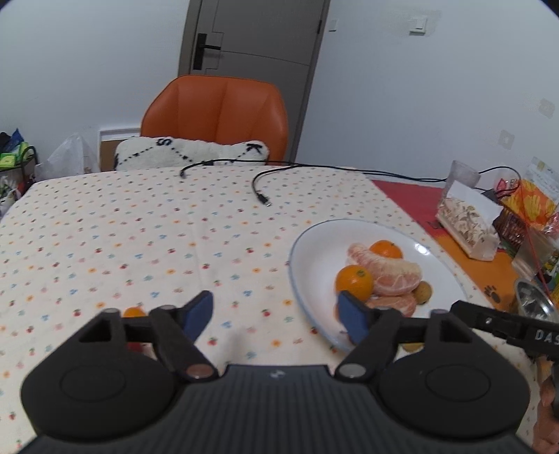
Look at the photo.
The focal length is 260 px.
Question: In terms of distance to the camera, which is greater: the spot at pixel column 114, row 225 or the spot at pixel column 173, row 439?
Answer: The spot at pixel column 114, row 225.

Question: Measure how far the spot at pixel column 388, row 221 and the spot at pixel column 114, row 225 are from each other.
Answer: 16.6 inches.

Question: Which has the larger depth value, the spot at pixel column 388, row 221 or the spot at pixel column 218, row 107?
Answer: The spot at pixel column 218, row 107.

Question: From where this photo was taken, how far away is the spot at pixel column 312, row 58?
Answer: 57.6 inches.

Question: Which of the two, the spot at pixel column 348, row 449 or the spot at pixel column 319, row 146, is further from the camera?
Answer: The spot at pixel column 319, row 146.

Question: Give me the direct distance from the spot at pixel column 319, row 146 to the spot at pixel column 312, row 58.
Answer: 25.2 inches.

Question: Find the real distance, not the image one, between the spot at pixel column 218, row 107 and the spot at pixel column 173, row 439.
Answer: 34.9 inches.

